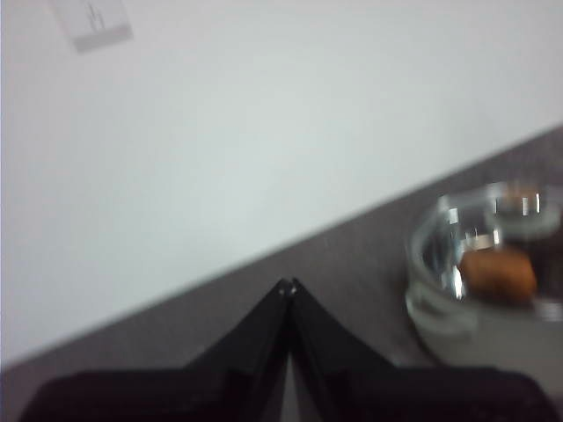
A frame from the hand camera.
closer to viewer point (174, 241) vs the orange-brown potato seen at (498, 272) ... the orange-brown potato seen at (498, 272)
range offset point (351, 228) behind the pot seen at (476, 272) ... 13 in
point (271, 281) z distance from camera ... 29 in
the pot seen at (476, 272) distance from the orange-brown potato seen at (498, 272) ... 1 in
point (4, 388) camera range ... 26 in
